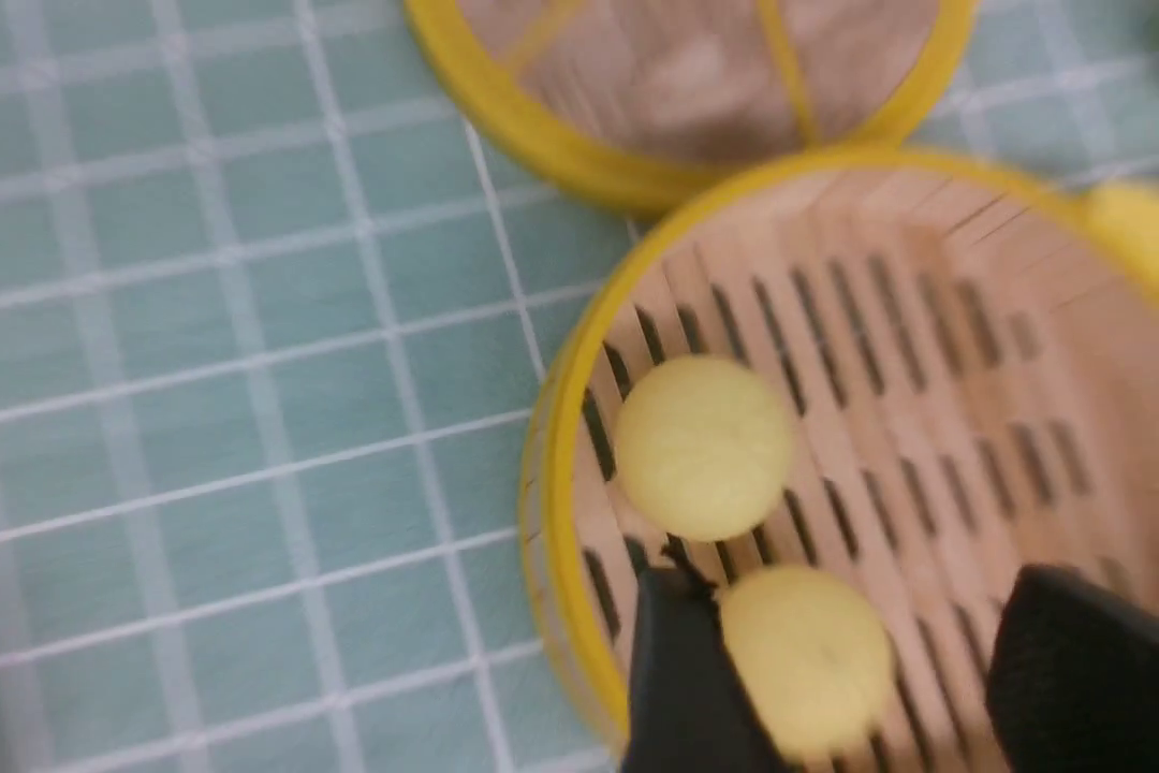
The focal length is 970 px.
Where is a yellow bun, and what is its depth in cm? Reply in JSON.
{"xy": [703, 427], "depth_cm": 27.1}
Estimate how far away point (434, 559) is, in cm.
33.9
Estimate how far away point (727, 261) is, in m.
0.320
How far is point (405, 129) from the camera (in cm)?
36.8
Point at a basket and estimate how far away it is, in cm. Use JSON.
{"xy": [641, 95], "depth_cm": 34.8}
